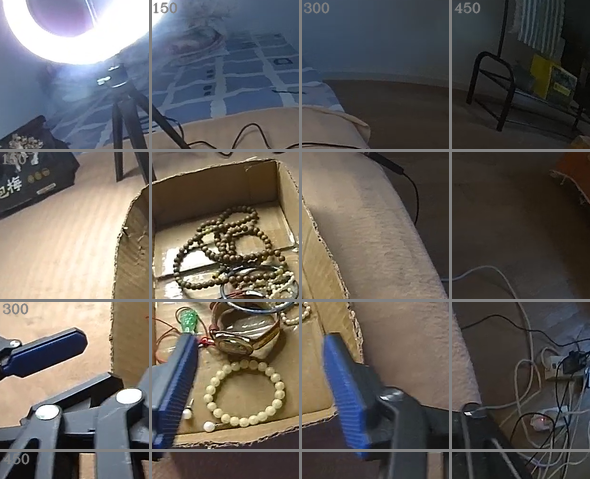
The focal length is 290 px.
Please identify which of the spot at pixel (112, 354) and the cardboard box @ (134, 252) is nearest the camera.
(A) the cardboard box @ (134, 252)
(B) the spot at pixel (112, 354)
B
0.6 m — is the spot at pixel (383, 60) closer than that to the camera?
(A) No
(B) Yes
A
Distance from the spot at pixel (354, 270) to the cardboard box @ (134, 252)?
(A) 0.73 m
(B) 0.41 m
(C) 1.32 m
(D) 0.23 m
D
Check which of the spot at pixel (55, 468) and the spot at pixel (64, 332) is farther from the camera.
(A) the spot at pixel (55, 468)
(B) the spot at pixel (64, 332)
B
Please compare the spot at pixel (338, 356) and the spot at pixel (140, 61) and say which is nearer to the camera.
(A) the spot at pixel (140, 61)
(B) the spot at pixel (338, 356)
B
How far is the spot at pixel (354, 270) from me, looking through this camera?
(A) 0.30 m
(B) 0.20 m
A
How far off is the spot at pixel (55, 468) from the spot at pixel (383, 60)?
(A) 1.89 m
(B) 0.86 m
A
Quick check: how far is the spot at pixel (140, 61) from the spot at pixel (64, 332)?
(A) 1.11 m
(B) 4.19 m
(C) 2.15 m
A
